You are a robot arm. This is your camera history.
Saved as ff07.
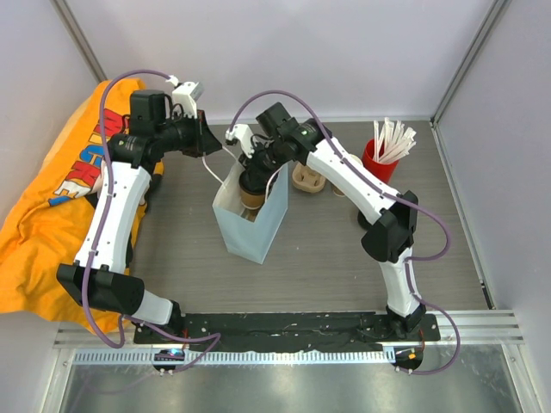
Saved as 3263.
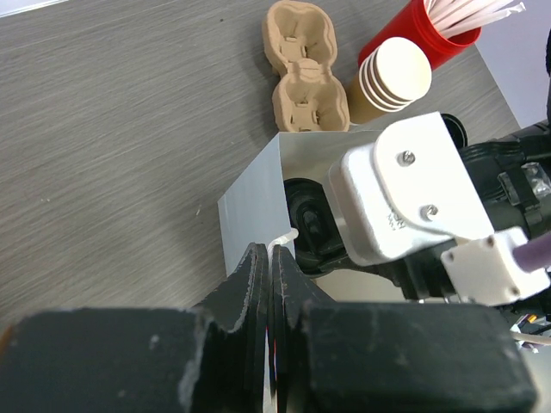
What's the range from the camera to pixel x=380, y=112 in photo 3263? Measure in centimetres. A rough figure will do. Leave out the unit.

49

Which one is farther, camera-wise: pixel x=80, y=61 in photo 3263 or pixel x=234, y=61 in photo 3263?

pixel x=234, y=61 in photo 3263

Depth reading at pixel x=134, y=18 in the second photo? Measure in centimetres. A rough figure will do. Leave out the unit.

47

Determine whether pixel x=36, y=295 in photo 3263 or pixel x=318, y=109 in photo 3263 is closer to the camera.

pixel x=36, y=295 in photo 3263

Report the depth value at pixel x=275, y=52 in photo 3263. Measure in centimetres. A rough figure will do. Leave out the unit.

46

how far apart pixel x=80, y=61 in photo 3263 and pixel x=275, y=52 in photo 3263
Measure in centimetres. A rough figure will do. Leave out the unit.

26

